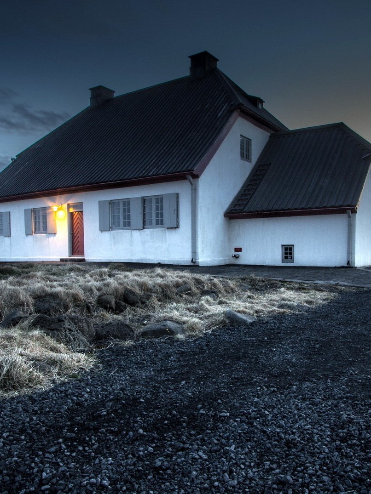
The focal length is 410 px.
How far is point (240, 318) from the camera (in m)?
5.332
